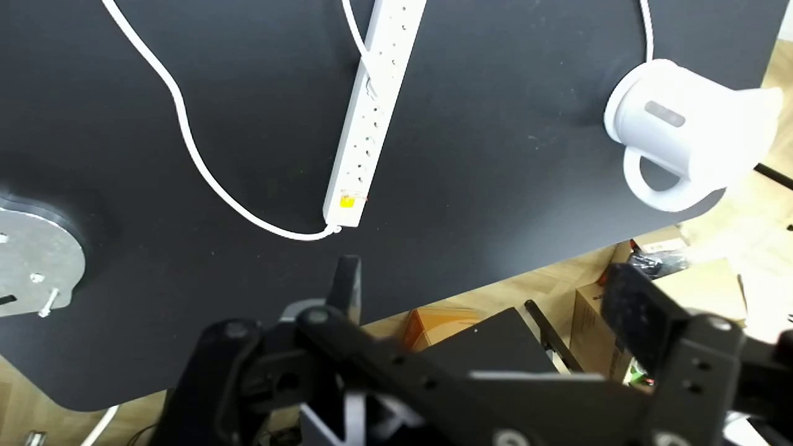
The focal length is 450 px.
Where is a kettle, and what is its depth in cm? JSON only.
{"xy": [690, 134], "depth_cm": 63.8}
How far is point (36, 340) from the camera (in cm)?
68.2
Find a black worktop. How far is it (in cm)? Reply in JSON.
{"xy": [484, 174], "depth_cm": 73.4}
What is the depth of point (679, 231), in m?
2.118
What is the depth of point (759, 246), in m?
2.393
